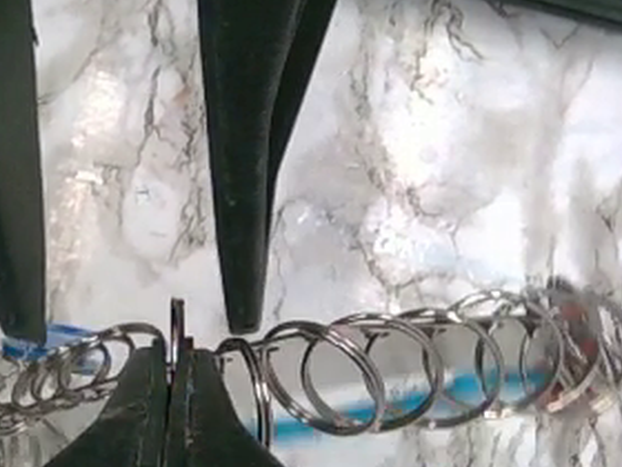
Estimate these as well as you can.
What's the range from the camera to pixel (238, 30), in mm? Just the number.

116

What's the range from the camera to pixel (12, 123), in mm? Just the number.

140

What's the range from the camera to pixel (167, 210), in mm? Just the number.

384

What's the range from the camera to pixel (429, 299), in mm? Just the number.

385

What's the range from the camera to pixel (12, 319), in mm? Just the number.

141

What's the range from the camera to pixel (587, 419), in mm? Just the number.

380

